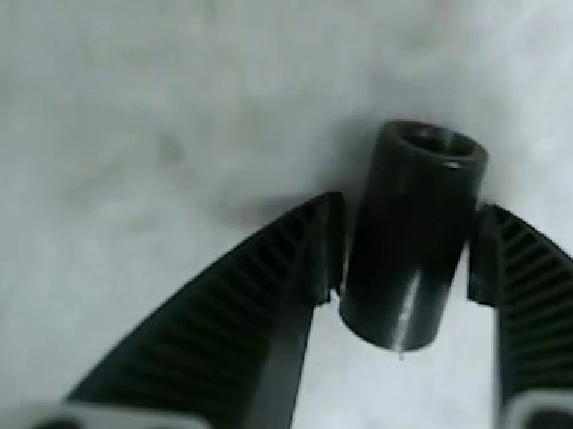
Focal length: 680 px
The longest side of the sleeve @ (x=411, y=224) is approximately four centimetres.
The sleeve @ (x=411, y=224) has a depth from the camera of twelve centimetres.
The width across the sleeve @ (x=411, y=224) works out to two centimetres.
